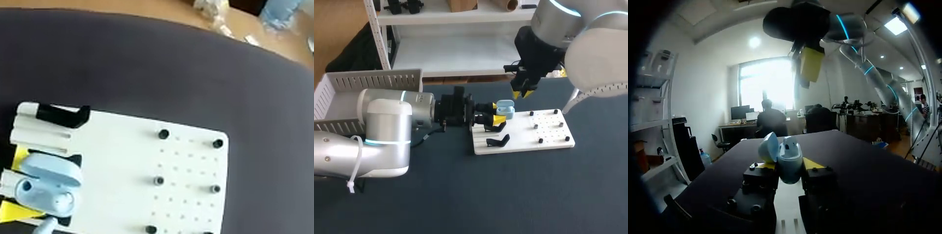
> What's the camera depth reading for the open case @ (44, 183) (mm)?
165 mm.
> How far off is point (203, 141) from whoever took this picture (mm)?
349 mm.
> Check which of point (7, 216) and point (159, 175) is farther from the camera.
Point (159, 175).
